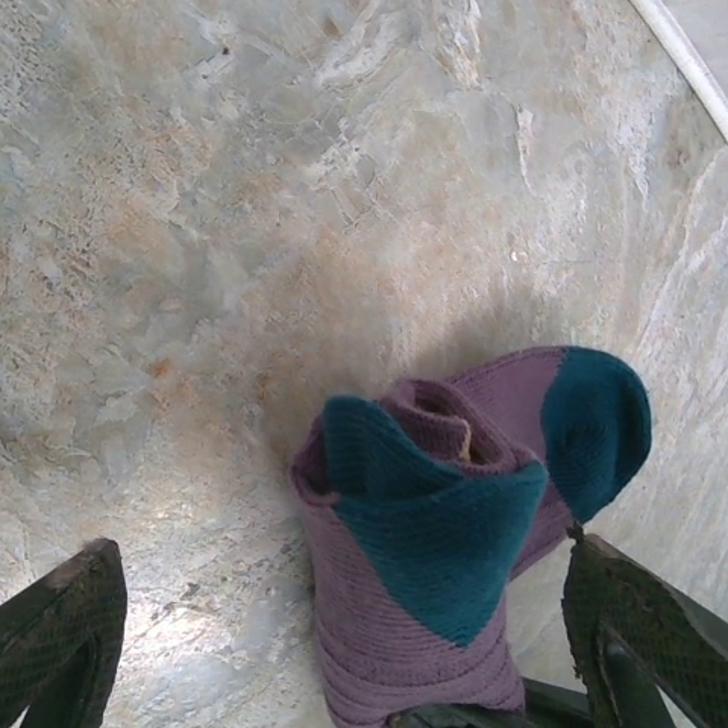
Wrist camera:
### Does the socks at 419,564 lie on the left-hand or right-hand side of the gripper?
The socks at 419,564? right.

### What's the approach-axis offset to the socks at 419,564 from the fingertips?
Roughly 0.019 m ahead of the tips.

